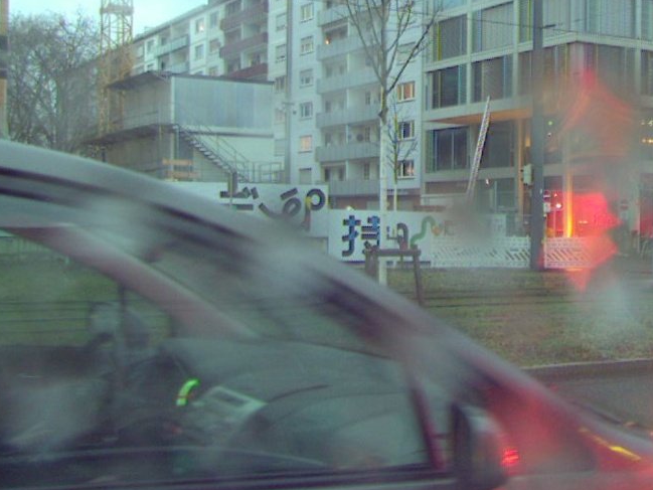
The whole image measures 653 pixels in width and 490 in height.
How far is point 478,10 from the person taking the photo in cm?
6196

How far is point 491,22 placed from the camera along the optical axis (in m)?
61.0

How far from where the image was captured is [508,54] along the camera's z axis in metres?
59.3

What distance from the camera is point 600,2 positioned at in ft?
185

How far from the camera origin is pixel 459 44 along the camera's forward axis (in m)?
63.8

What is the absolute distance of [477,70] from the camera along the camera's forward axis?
204ft

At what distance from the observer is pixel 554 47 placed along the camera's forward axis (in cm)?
5622

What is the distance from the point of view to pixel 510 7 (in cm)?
5909
